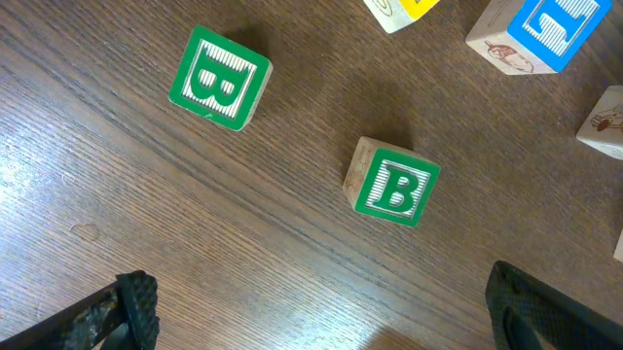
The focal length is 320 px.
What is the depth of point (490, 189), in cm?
17.1
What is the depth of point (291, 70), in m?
0.15
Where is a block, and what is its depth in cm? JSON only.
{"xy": [224, 72], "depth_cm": 11.8}
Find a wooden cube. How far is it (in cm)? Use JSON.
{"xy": [396, 14], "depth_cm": 12.6}
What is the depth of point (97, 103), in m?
0.15
